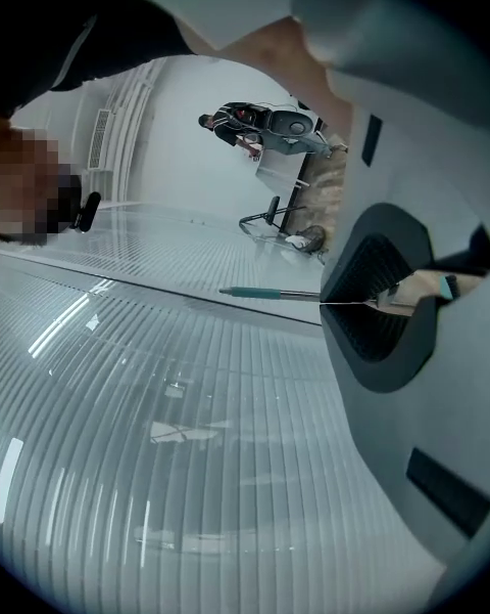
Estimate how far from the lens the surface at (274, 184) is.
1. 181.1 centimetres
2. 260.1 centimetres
1
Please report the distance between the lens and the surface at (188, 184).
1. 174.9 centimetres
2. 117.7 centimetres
1
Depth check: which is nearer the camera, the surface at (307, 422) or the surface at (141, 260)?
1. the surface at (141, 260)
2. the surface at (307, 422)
2
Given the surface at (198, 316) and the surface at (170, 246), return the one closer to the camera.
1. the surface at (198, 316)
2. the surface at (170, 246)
1
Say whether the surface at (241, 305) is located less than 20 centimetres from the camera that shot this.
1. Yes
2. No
2
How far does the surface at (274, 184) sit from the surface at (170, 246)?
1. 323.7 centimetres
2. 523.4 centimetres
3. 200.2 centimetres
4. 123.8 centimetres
3
